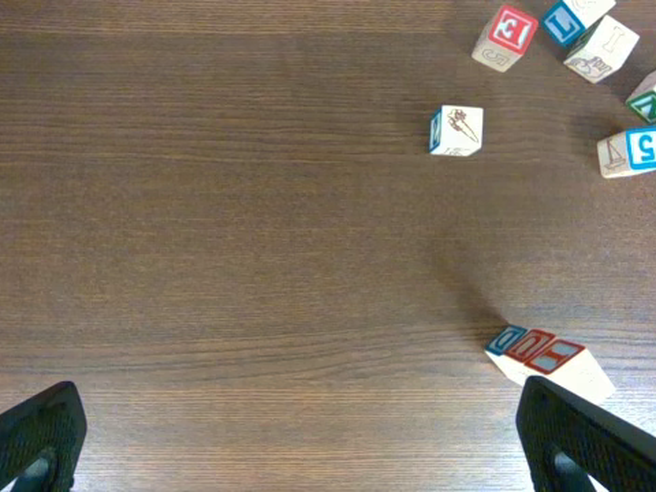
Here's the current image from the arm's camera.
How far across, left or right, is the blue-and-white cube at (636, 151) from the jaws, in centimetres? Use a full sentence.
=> To be in line with the blue-and-white cube at (636, 151), the fingertips should slide 24.6cm to the right.
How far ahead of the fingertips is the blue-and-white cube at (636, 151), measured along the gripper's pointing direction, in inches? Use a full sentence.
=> Along where the gripper points, the separation between its tips and the blue-and-white cube at (636, 151) is 10.0in.
